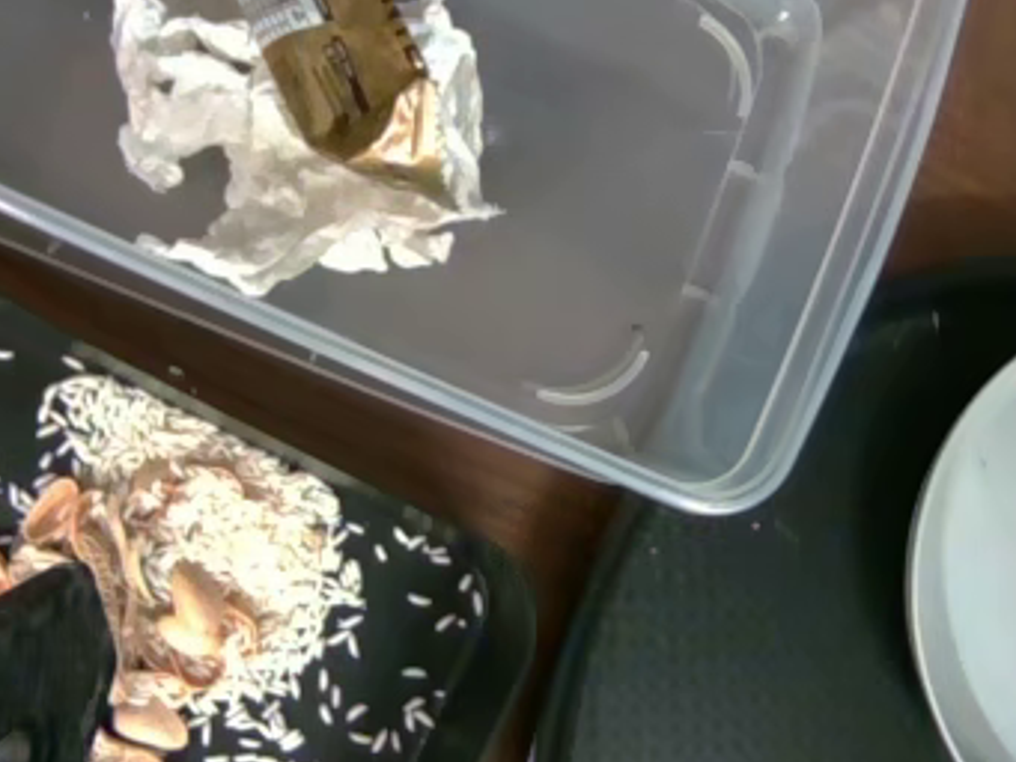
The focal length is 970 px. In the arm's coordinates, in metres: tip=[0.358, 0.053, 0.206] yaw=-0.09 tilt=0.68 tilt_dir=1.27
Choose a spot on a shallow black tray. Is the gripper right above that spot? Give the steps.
Shallow black tray: pixel (734, 689)
Going straight down, the gripper lands at: (464, 517)
Error right in the image ≈ 0.087 m
Error up in the image ≈ -0.053 m
Image right, in the arm's axes = (cos(yaw), sin(yaw)) = (cos(-0.09), sin(-0.09)) = (0.996, -0.090)
Image up, in the arm's axes = (-sin(yaw), cos(yaw)) = (0.090, 0.996)
Move = error right · image right + error up · image up = 0.087 · (0.996, -0.090) + (-0.053) · (0.090, 0.996) = (0.082, -0.061) m
New position = tip + move = (0.358, 0.053) + (0.082, -0.061) = (0.440, -0.008) m
Length of the move = √(0.082² + (-0.061)²) = 0.102 m
Lined up (within 0.02 m)? 0.102 ≥ 0.02, so no
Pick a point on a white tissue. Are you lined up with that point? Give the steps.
White tissue: pixel (308, 218)
Going straight down, the gripper lands at: (464, 517)
Error right in the image ≈ -0.048 m
Error up in the image ≈ 0.081 m
Image right, in the arm's axes = (cos(yaw), sin(yaw)) = (cos(-0.09), sin(-0.09)) = (0.996, -0.090)
Image up, in the arm's axes = (-sin(yaw), cos(yaw)) = (0.090, 0.996)
Move = error right · image right + error up · image up = -0.048 · (0.996, -0.090) + 0.081 · (0.090, 0.996) = (-0.041, 0.085) m
New position = tip + move = (0.358, 0.053) + (-0.041, 0.085) = (0.317, 0.138) m
Length of the move = √((-0.041)² + 0.085²) = 0.094 m
Lined up (within 0.02 m)? 0.094 ≥ 0.02, so no
